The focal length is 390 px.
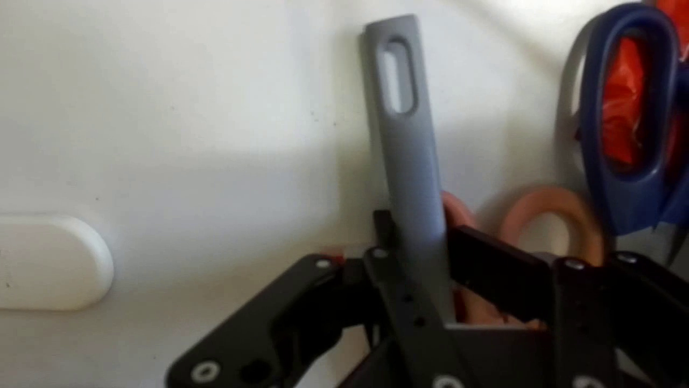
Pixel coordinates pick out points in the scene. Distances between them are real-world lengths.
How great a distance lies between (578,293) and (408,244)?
5.9 centimetres

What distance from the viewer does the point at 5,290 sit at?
0.19 metres

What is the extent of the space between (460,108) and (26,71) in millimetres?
183

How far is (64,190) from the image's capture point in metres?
0.18

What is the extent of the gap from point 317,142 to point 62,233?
126 millimetres

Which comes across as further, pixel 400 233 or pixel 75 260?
pixel 75 260

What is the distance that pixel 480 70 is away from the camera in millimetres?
150

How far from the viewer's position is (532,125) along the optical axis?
15.3 centimetres

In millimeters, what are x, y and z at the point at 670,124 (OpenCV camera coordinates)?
(113, -25, 138)

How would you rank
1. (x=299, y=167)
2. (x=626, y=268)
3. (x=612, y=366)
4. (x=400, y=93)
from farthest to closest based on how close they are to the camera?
(x=299, y=167), (x=400, y=93), (x=626, y=268), (x=612, y=366)

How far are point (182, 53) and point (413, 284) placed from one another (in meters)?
0.13

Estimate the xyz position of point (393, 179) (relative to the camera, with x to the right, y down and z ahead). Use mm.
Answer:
(17, -6, 147)

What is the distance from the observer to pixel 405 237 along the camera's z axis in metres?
0.15

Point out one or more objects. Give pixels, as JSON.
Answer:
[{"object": "orange-pink ring handle", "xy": [554, 215]}]

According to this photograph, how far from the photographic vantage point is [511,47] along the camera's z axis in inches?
5.79

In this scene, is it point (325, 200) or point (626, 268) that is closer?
point (626, 268)

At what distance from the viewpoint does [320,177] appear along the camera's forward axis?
168 millimetres

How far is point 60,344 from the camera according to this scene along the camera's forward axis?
20.4cm
